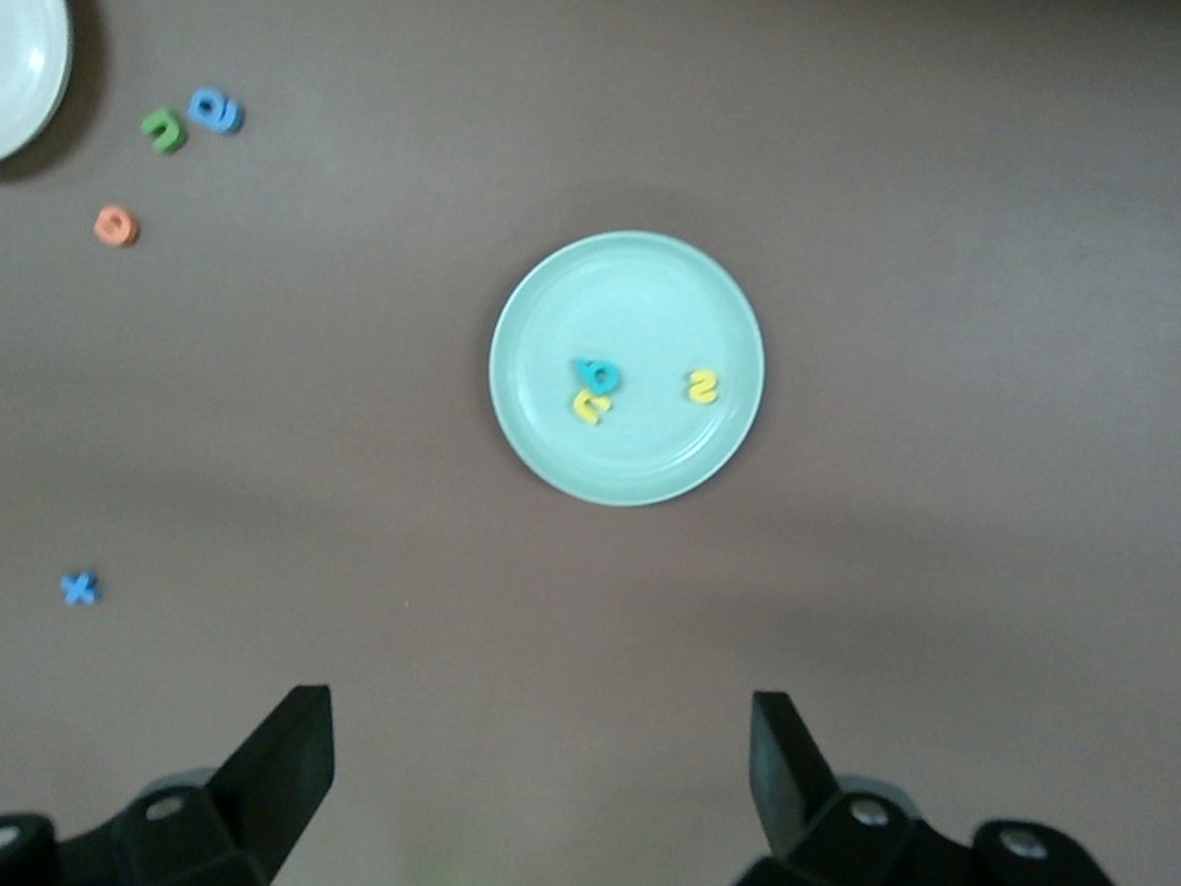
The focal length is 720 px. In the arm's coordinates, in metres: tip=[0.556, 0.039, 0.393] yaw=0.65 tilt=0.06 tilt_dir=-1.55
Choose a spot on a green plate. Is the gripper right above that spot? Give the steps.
Green plate: pixel (628, 453)
Spot straight below the gripper: (594, 439)
Gap right in the image ≈ 0.026 m
Gap up in the image ≈ -0.011 m
Image right, in the arm's axes = (cos(yaw), sin(yaw)) = (cos(0.65), sin(0.65)) = (0.796, 0.605)
Image up, in the arm's axes = (-sin(yaw), cos(yaw)) = (-0.605, 0.796)
Move = gap right * image right + gap up * image up = 0.026 * (0.796, 0.605) + (-0.011) * (-0.605, 0.796) = (0.027, 0.007) m
Target = tip + move = (0.556, 0.039) + (0.027, 0.007) = (0.583, 0.046) m
Length of the move = sqrt(0.027^2 + 0.007^2) = 0.028 m
Lined up (within 0.02 m)? 0.028 >= 0.02, so no
